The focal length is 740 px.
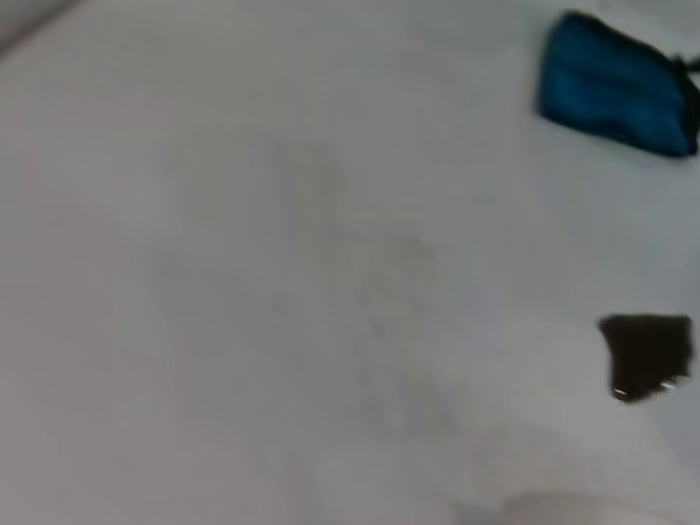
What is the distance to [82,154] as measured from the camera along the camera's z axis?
405 mm

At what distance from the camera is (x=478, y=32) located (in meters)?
0.53

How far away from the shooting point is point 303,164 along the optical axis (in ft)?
1.41

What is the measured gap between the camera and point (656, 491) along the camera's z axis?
0.36m

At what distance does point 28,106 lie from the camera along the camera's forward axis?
0.42 metres

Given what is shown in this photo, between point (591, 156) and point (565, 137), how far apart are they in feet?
0.07

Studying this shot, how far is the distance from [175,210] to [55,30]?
0.16 meters

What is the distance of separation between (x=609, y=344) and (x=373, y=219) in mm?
143

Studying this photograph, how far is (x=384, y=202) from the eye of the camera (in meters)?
0.42

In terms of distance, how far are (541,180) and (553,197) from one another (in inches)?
0.55

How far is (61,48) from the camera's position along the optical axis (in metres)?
0.45

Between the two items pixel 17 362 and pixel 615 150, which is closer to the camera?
pixel 17 362

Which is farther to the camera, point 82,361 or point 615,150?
point 615,150

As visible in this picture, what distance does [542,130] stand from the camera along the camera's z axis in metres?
0.48

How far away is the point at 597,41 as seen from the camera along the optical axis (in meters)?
0.53

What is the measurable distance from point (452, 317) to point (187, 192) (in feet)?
0.52

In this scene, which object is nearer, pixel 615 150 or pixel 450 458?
pixel 450 458

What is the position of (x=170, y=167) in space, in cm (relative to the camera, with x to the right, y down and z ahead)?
(-10.0, -5.3, 41.2)

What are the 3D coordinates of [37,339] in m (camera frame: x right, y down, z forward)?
(-0.144, 0.036, 0.341)

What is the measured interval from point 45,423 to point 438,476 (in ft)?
0.57

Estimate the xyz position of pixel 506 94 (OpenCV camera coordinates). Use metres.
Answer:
(0.104, -0.112, 0.498)
